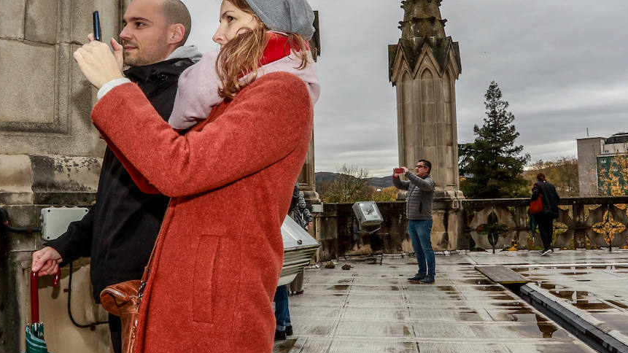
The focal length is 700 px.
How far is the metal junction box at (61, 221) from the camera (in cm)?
257.0
